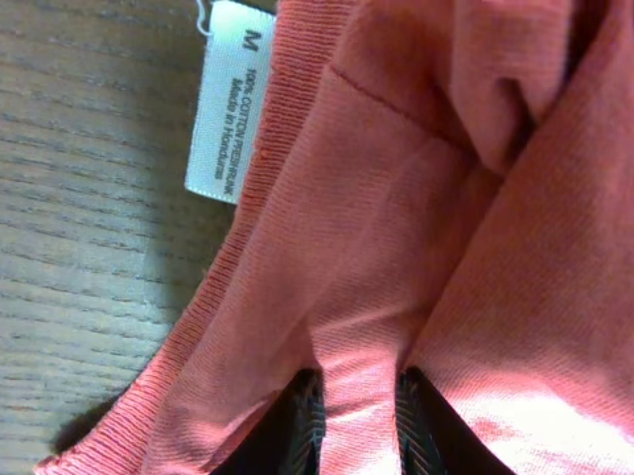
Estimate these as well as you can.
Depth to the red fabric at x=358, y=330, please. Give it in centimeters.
8.9

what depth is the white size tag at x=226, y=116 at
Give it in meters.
0.074

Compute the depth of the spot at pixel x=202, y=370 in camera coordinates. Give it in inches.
3.6

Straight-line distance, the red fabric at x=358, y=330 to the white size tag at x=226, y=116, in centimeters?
4.9

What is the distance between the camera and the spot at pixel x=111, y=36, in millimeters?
70

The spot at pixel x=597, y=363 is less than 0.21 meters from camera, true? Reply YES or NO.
YES

